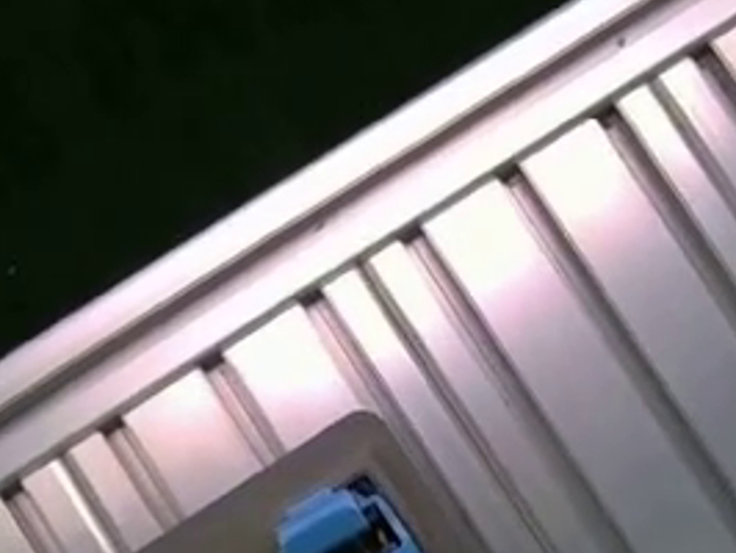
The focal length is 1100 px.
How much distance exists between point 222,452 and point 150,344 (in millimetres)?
44

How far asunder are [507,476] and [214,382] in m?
0.103

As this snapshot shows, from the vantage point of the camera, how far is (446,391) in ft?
1.191

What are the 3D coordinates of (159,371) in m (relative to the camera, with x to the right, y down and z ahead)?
(-0.069, 0.032, 0.362)

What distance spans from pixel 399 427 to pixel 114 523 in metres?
0.099

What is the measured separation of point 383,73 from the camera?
1135mm

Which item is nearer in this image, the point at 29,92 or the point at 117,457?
the point at 117,457

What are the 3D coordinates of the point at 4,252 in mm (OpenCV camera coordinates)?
(-368, -22, 1122)

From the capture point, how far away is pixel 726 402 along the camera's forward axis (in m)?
0.361

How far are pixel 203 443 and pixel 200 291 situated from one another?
0.051 metres

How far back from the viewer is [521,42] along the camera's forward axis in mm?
379

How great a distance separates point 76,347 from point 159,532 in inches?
2.63

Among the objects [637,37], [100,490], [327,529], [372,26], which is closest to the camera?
[327,529]

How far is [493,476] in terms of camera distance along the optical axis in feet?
1.176

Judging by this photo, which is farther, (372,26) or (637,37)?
(372,26)

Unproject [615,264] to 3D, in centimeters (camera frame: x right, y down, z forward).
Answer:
(8.3, -0.4, 36.9)

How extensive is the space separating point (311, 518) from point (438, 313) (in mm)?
157

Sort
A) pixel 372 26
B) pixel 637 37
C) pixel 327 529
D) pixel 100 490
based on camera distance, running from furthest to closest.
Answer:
pixel 372 26 > pixel 637 37 > pixel 100 490 > pixel 327 529

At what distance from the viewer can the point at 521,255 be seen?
1.212 ft

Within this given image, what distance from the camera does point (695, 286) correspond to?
1.204 ft

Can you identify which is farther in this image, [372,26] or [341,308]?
[372,26]

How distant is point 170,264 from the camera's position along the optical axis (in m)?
0.367

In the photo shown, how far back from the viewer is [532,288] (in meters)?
0.368
